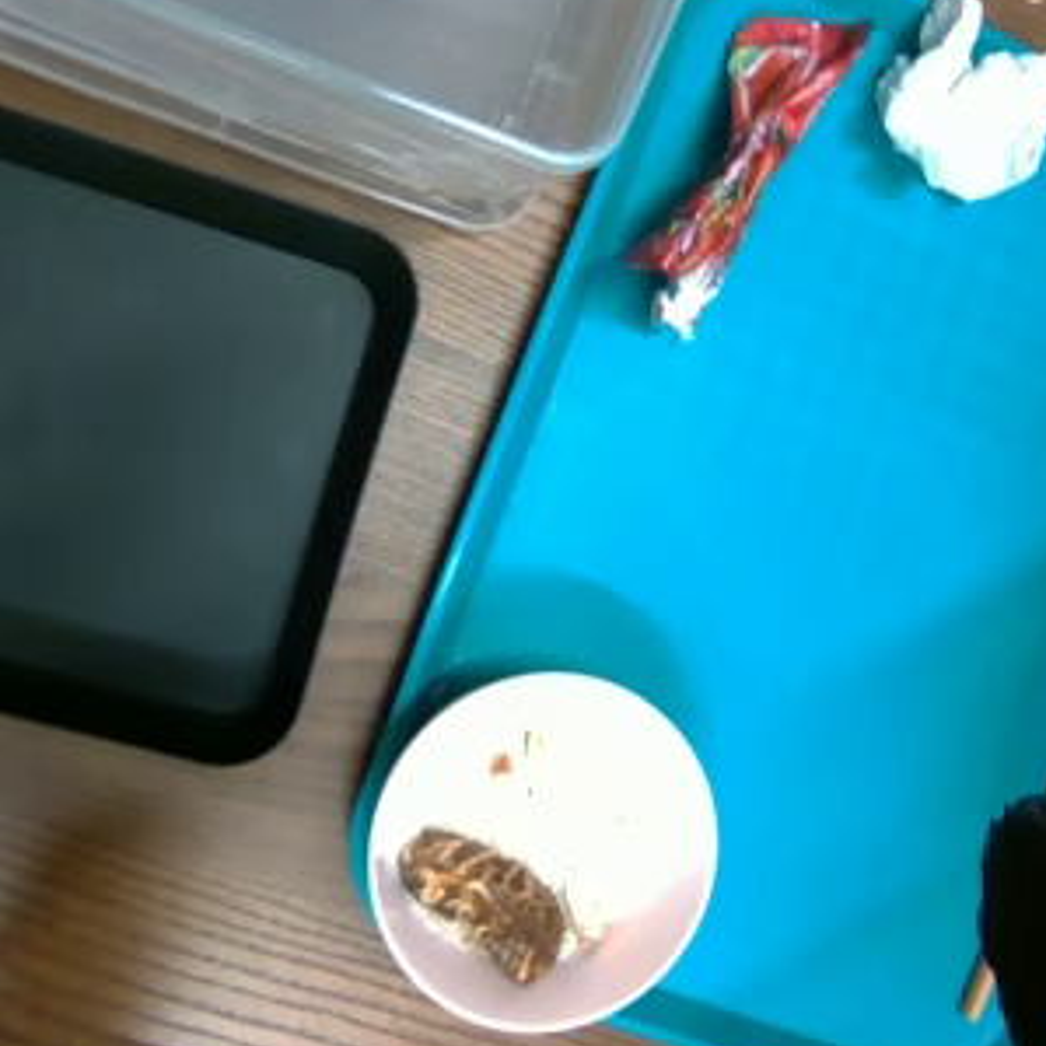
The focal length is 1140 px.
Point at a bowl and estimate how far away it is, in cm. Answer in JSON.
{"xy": [557, 767], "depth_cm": 41.2}
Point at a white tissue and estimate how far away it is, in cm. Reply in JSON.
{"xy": [970, 117], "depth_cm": 42.9}
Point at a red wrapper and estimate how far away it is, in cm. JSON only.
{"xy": [788, 64], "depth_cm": 42.4}
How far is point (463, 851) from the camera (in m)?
0.41
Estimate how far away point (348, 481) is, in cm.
41.2
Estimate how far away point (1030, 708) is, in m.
0.46
